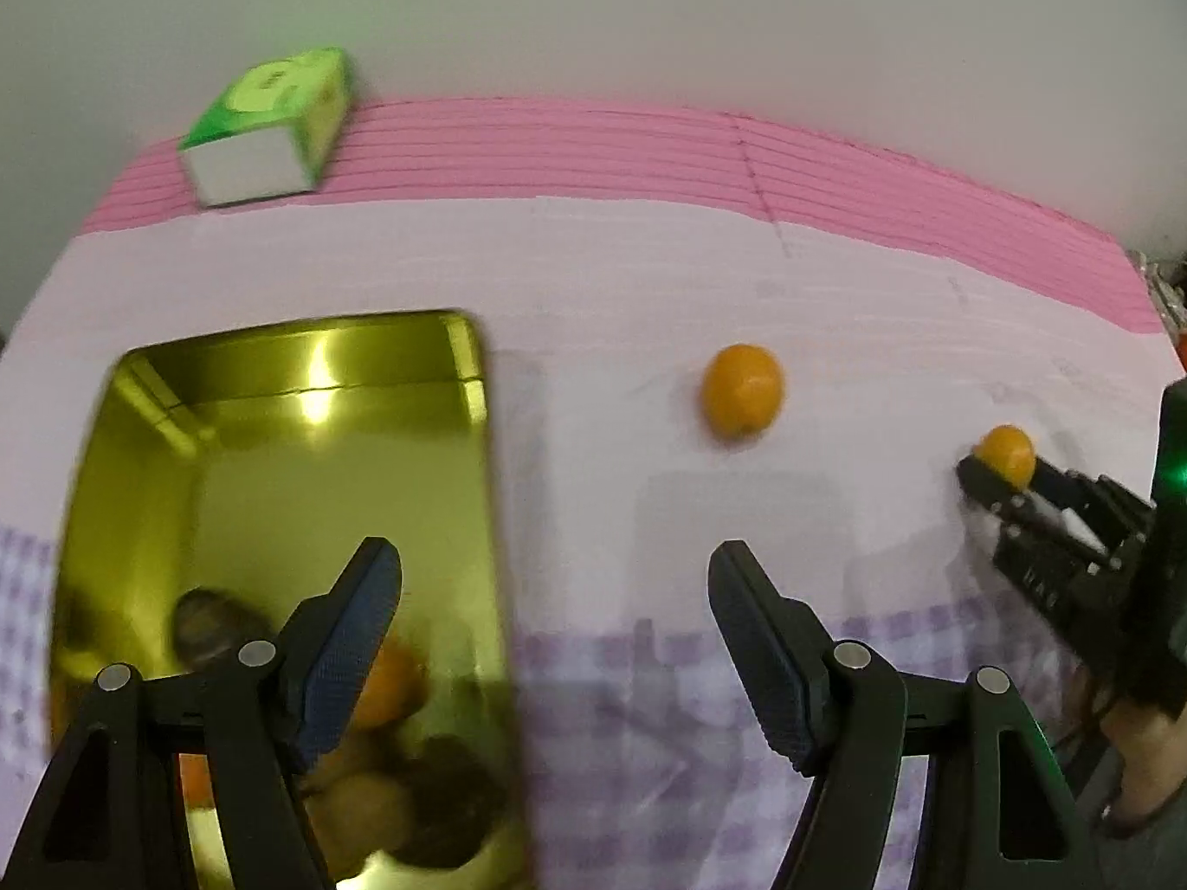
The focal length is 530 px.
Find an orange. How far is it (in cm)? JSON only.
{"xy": [745, 383], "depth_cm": 20.5}
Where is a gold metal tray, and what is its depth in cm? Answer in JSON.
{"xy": [239, 466], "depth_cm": 20.7}
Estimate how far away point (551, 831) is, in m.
0.14
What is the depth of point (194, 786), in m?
0.11
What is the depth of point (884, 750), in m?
0.05
